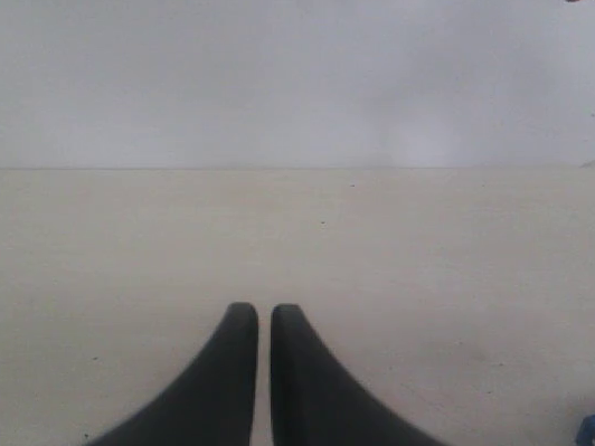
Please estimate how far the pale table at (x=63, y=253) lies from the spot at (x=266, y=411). 45.0cm
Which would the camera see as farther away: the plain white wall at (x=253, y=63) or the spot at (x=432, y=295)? the plain white wall at (x=253, y=63)
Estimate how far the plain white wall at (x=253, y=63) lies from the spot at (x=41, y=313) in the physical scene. 33.0cm
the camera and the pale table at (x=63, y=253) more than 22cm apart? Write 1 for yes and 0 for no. 1
